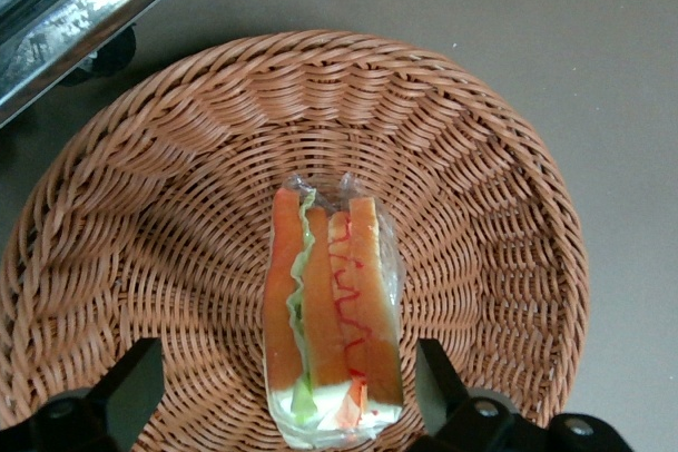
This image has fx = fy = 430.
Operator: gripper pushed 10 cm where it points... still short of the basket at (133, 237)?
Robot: nope
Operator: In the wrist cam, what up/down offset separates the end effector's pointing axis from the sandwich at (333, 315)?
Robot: up: 1.6 cm
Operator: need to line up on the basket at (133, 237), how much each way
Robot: left: 8.6 cm, up: 2.8 cm
